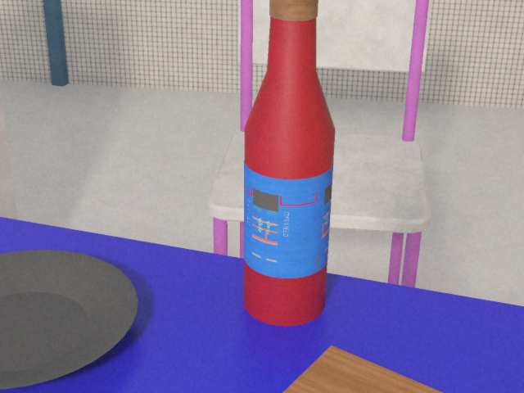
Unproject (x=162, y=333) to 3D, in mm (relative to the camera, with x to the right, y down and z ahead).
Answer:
(-69, 95, 567)

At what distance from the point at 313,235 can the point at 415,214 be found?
105.7 centimetres

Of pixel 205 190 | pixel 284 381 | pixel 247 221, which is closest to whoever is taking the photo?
pixel 284 381

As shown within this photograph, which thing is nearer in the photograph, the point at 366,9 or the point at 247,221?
the point at 247,221

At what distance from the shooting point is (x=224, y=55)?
3432 millimetres

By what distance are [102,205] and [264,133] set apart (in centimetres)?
211.1

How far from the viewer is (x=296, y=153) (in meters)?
0.516

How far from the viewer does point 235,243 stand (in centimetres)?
237.3

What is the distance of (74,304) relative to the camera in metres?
0.590

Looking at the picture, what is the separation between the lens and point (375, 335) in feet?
1.867

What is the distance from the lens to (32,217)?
249.5cm

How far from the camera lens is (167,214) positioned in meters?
2.526

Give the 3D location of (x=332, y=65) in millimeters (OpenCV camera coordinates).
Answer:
(158, -296, 1843)

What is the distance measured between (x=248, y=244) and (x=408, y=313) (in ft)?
0.426

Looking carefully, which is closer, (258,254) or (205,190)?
(258,254)

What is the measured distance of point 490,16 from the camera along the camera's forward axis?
10.600 ft

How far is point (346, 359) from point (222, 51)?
2.980 m
